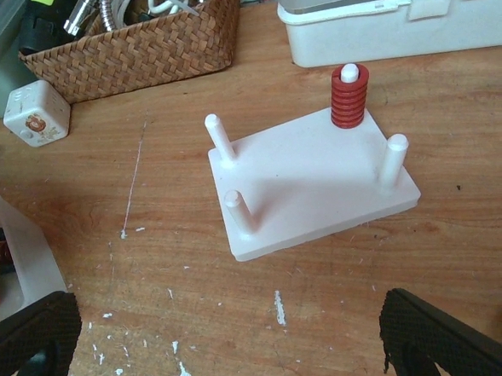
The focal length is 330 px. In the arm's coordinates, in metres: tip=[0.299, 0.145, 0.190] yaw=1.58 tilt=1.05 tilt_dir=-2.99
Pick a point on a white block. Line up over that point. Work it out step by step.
White block: pixel (303, 174)
Where the gripper would land: (292, 363)
Error right in the picture ≈ 0.026 m
Error up in the picture ≈ 0.151 m
Picture right, in the arm's axes = (cos(yaw), sin(yaw)) = (cos(1.58), sin(1.58)) = (-0.009, 1.000)
Picture up, in the arm's axes = (-sin(yaw), cos(yaw)) = (-1.000, -0.009)
Move = error right * picture right + error up * picture up = 0.026 * (-0.009, 1.000) + 0.151 * (-1.000, -0.009) = (-0.151, 0.025) m
New position = tip + move = (0.299, 0.145) + (-0.151, 0.025) = (0.148, 0.170) m
Length of the move = sqrt((-0.151)^2 + 0.025^2) = 0.153 m
Lined up before moving (within 0.02 m)? 0.153 >= 0.02, so no
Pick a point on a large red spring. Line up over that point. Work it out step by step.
Large red spring: pixel (347, 95)
Where the gripper would land: (292, 363)
Error right in the picture ≈ 0.071 m
Error up in the picture ≈ 0.194 m
Picture right, in the arm's axes = (cos(yaw), sin(yaw)) = (cos(1.58), sin(1.58)) = (-0.009, 1.000)
Picture up, in the arm's axes = (-sin(yaw), cos(yaw)) = (-1.000, -0.009)
Move = error right * picture right + error up * picture up = 0.071 * (-0.009, 1.000) + 0.194 * (-1.000, -0.009) = (-0.195, 0.069) m
New position = tip + move = (0.299, 0.145) + (-0.195, 0.069) = (0.104, 0.214) m
Length of the move = sqrt((-0.195)^2 + 0.069^2) = 0.207 m
Lined up before moving (within 0.02 m)? 0.207 >= 0.02, so no
